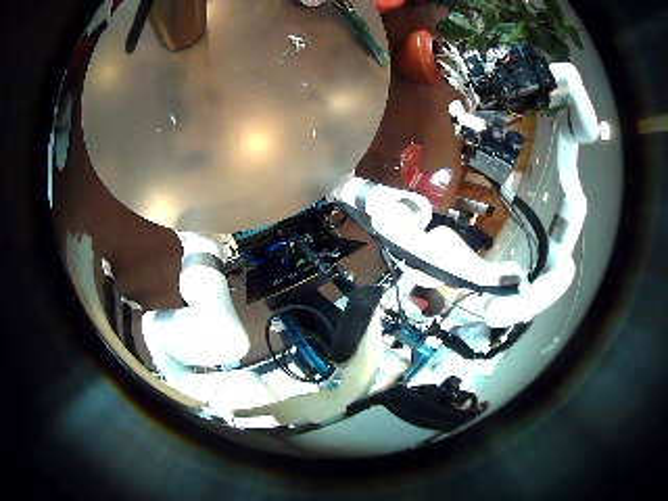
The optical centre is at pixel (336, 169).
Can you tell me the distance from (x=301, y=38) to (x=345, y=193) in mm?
438

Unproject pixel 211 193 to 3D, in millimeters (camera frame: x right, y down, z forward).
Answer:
(-250, 47, 262)

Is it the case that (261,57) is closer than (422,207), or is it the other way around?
(261,57)

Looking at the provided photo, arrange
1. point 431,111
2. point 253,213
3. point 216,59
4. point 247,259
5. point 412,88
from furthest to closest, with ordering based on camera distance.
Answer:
1. point 431,111
2. point 412,88
3. point 247,259
4. point 253,213
5. point 216,59

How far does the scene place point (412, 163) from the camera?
5.223ft

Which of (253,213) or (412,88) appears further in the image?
(412,88)

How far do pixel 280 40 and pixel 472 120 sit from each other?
398 mm

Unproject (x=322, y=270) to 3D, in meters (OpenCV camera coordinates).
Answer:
(-0.030, 0.212, 0.297)

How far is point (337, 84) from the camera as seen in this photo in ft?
1.280

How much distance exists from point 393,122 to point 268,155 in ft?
5.907

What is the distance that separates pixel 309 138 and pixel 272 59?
0.201 m

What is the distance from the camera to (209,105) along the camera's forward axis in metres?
0.229

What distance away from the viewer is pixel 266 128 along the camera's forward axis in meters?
0.308

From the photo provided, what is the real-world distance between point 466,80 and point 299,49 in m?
0.346

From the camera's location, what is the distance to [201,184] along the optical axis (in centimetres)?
24.6

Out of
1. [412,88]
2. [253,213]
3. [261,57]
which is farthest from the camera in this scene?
[412,88]

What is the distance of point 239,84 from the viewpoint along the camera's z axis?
0.252 m

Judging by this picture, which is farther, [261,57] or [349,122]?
[349,122]

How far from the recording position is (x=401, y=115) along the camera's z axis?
1.907 m

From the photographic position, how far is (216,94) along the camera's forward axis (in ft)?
0.757

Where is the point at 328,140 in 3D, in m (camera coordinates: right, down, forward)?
(-0.021, -0.076, 0.414)

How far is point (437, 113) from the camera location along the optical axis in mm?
2658

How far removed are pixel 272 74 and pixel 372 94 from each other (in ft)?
1.054
